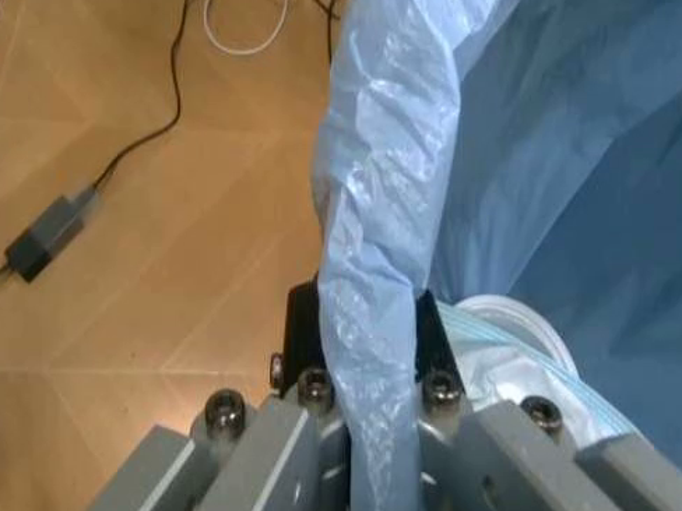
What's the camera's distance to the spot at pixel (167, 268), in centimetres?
84.3
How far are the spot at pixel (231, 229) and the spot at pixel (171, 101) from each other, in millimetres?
274
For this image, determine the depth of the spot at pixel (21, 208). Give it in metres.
0.843
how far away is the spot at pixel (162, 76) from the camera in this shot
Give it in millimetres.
994
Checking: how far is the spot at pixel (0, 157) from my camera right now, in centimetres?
87.3
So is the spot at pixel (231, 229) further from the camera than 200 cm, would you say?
no
